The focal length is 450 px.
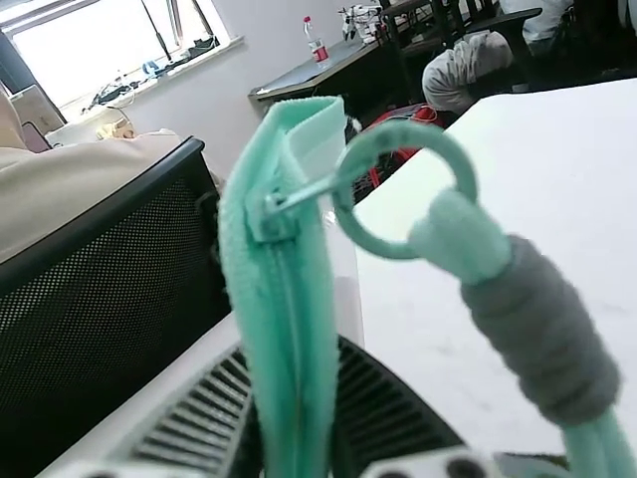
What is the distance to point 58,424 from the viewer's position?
0.483 meters

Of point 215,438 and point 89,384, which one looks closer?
point 215,438

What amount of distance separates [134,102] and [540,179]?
2266 millimetres

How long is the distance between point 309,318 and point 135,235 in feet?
1.401

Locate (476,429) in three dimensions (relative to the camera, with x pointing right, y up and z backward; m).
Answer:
(0.091, -0.107, -0.259)

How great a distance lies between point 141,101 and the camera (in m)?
2.290

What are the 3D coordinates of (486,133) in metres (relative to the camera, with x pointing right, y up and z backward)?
(0.210, 0.135, -0.565)

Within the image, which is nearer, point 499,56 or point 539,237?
point 539,237

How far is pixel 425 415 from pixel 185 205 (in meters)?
0.466

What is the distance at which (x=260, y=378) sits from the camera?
8.8 centimetres

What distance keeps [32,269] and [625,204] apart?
50.9cm

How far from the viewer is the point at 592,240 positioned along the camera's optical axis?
0.330 meters

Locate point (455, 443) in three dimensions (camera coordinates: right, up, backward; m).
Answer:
(0.024, -0.036, -0.080)

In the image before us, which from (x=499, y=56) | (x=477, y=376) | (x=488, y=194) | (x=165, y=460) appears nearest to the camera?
(x=165, y=460)

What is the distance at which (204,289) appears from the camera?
552 millimetres

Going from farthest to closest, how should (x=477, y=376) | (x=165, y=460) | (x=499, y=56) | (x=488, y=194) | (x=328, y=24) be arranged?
(x=328, y=24) > (x=499, y=56) > (x=488, y=194) > (x=477, y=376) > (x=165, y=460)

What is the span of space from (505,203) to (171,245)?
35.3 cm

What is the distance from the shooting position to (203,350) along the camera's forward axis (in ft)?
1.561

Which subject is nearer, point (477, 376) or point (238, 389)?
point (238, 389)

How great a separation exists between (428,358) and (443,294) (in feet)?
0.213

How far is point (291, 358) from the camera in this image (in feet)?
0.295

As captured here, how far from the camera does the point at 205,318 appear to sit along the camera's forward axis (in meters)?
0.559

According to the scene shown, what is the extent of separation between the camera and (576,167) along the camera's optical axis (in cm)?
41.5
